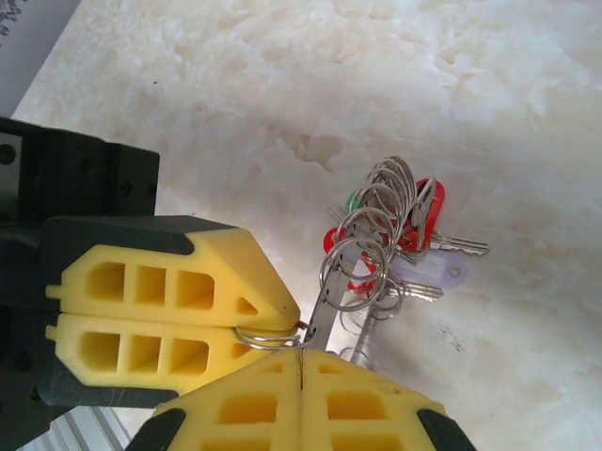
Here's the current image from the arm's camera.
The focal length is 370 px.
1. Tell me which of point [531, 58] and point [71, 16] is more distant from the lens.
Point [71, 16]
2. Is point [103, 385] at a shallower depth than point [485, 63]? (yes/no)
Yes
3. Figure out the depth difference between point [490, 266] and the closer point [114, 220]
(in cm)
11 centimeters
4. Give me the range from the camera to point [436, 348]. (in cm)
21 centimeters
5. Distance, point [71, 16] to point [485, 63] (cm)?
65 centimeters
